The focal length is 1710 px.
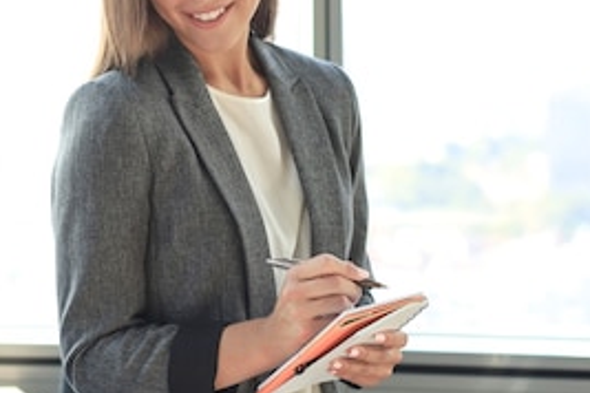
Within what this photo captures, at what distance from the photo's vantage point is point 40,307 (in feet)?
11.7

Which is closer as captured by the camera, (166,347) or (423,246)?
(166,347)

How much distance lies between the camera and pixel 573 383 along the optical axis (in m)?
3.34

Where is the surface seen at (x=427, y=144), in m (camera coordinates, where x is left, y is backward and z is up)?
(-0.27, -3.50, 0.11)

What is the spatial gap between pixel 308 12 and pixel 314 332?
5.32 ft

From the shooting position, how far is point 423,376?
3380 mm

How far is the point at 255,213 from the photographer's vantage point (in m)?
2.08

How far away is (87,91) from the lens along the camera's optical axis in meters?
2.09

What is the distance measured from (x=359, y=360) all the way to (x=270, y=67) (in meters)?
0.44

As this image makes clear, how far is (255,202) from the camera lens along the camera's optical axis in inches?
82.3

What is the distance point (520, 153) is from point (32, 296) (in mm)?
1054

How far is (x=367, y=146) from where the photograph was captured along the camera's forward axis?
3.51 meters

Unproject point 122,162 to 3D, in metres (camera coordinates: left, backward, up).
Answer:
(0.21, -2.03, 0.04)

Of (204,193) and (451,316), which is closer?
(204,193)

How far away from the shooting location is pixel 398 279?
11.6 ft

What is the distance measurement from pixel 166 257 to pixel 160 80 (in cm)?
23

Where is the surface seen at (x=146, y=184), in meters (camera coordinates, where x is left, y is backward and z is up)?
(0.18, -2.04, 0.01)

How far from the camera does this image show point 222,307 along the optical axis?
207cm

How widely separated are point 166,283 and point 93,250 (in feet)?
0.34

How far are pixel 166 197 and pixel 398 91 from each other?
1504 millimetres

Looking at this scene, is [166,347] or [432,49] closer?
[166,347]
